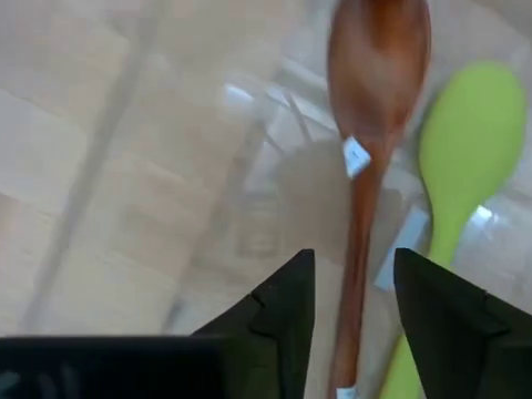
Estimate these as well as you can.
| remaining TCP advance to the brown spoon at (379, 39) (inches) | 3 |
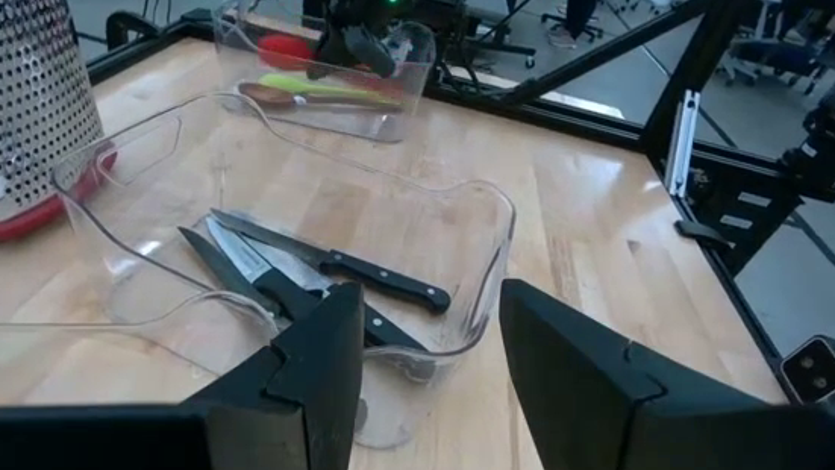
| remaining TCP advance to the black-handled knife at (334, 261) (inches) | 10 |
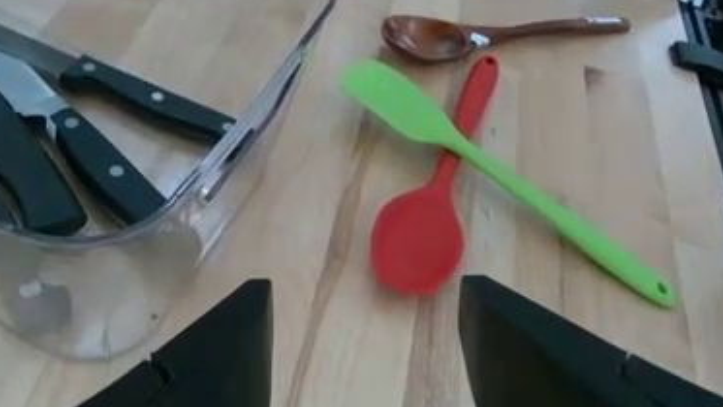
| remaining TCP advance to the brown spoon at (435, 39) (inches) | 12 |
